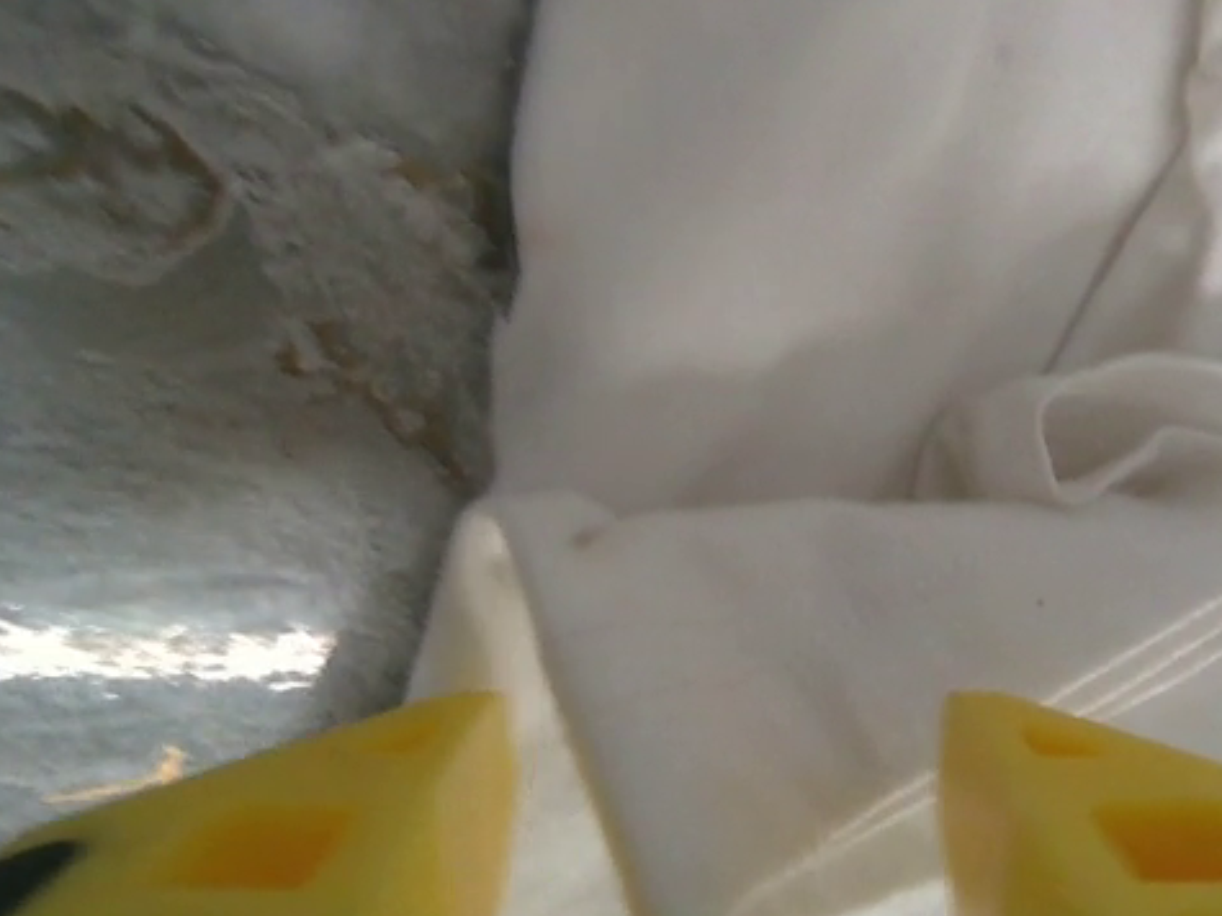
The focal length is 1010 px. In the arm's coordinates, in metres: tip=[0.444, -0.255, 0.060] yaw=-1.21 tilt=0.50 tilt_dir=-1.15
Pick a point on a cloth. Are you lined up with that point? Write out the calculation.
Cloth: pixel (1014, 315)
Going straight down, the gripper lands at: (724, 749)
Gap right in the picture ~ 0.057 m
Gap up in the picture ~ 0.022 m
Picture right, in the arm's axes = (cos(yaw), sin(yaw)) = (cos(-1.21), sin(-1.21)) = (0.353, -0.936)
Picture up, in the arm's axes = (-sin(yaw), cos(yaw)) = (0.936, 0.353)
Move = gap right * picture right + gap up * picture up = 0.057 * (0.353, -0.936) + 0.022 * (0.936, 0.353) = (0.041, -0.046) m
New position = tip + move = (0.444, -0.255) + (0.041, -0.046) = (0.485, -0.301) m
Length of the move = sqrt(0.041**2 + (-0.046)**2) = 0.062 m
Lined up (within 0.02 m)? 0.062 >= 0.02, so no
